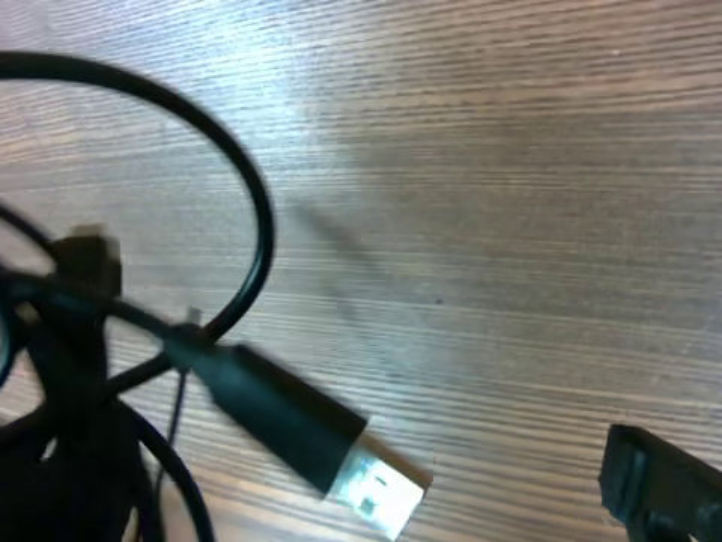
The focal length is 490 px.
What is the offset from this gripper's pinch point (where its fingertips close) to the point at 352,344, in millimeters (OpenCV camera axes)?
(-8, 3, 161)

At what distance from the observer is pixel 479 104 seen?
191mm

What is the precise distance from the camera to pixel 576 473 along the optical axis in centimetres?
22.9

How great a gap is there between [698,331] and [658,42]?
11.0cm

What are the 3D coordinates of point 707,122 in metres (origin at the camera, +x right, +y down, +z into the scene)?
(0.120, -0.051, 0.162)

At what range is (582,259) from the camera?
0.195 meters

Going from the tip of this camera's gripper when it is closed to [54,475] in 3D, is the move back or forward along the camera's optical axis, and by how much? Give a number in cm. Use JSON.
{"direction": "back", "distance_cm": 2.3}

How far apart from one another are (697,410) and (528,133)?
0.442 feet

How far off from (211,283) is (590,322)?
199 millimetres

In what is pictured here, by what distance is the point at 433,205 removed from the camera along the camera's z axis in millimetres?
213

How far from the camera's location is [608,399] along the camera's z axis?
0.210 m

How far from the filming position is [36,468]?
0.072 m

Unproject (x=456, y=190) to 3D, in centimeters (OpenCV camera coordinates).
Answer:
(4.1, -3.4, 20.6)

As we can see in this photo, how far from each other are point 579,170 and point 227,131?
16.3 cm

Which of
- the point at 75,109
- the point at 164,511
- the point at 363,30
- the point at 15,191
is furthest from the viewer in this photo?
the point at 164,511

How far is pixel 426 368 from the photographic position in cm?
24.3

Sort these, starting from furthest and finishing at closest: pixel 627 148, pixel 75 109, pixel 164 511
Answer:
pixel 164 511, pixel 75 109, pixel 627 148

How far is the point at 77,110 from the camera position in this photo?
27.7 cm

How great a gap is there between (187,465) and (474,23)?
0.334 metres

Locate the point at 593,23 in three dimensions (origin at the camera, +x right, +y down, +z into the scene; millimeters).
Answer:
(81, -87, 166)

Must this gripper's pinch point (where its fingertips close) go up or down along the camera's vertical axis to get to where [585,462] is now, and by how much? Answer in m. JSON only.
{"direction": "down", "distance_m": 0.056}

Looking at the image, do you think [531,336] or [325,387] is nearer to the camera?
[531,336]

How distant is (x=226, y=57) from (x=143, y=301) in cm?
16.1

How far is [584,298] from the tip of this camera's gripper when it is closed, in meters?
0.140

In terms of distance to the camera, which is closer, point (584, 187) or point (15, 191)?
point (584, 187)

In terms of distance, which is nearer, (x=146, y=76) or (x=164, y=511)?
(x=146, y=76)

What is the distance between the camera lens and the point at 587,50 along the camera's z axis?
0.170 meters
